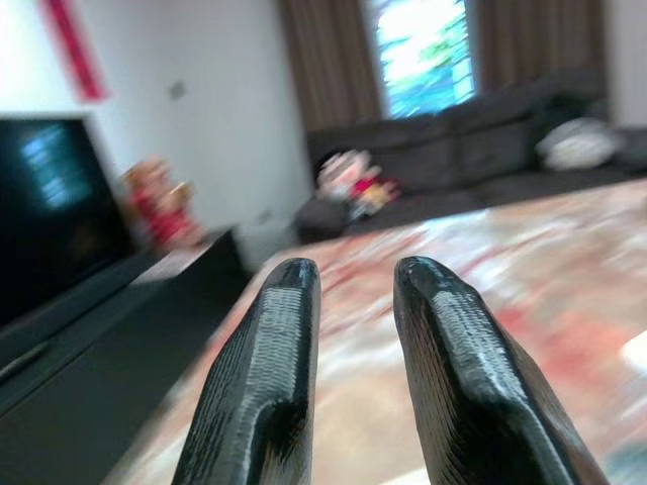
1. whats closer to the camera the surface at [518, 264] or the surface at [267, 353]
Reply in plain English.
Checking the surface at [518, 264] against the surface at [267, 353], the one with less depth is the surface at [267, 353].
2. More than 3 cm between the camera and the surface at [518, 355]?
Yes.
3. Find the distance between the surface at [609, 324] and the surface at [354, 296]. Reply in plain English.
Straight-line distance, the surface at [609, 324] to the surface at [354, 296]: 29.9 cm.
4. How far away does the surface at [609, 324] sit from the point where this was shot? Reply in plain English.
The distance from the camera to the surface at [609, 324] comes out to 38.8 cm.
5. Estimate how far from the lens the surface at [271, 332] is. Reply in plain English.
From the lens, the surface at [271, 332] is about 6.4 cm away.
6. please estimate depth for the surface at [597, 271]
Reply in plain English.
The depth of the surface at [597, 271] is 49.0 cm.
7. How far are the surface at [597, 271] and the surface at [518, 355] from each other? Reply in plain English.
The distance of the surface at [597, 271] from the surface at [518, 355] is about 52.0 cm.
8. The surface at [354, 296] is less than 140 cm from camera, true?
Yes.
